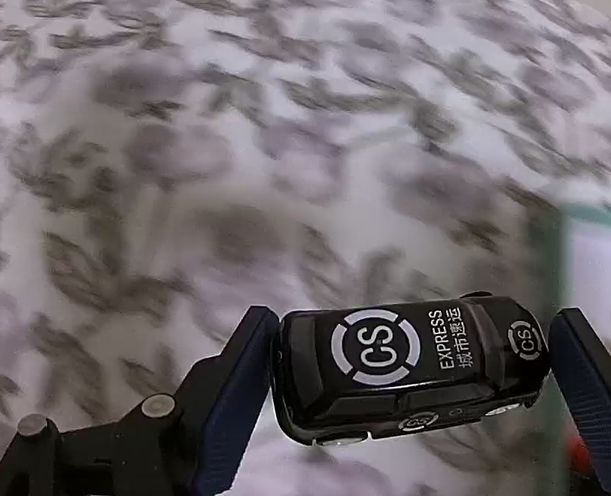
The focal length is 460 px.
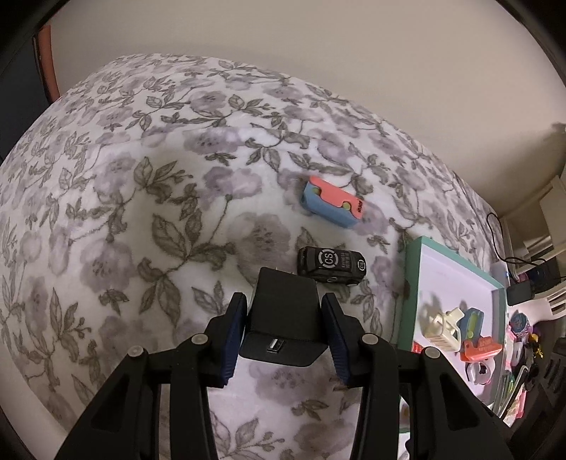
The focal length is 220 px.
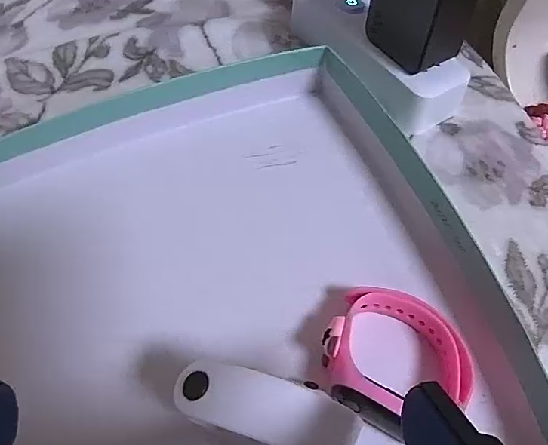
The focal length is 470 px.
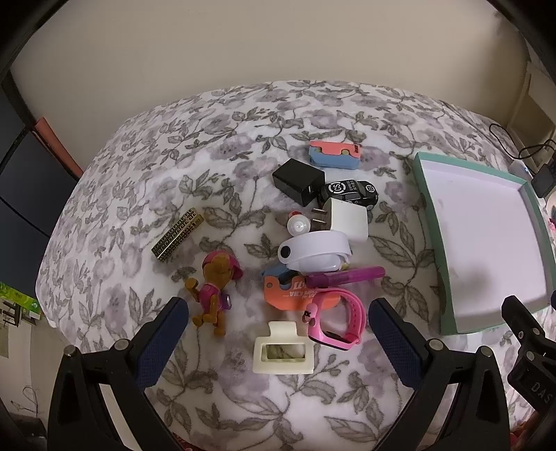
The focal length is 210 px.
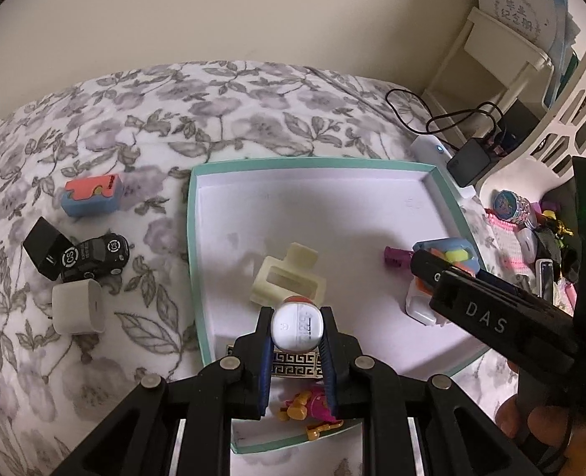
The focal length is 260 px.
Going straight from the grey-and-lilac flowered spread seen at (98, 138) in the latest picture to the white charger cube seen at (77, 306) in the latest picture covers 22.5 cm.
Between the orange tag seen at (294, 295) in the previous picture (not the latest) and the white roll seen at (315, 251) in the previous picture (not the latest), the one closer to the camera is the white roll.
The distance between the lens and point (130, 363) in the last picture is 15.4 cm.
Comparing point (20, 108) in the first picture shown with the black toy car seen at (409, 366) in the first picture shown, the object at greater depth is point (20, 108) in the first picture shown.
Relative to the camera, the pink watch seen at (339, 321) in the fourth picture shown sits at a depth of 18.9 cm.
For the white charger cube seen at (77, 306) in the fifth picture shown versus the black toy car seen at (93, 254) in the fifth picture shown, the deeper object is the black toy car.
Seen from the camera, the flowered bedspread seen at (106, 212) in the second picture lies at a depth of 18.2 cm.
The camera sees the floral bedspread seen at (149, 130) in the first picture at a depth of 27.6 cm.
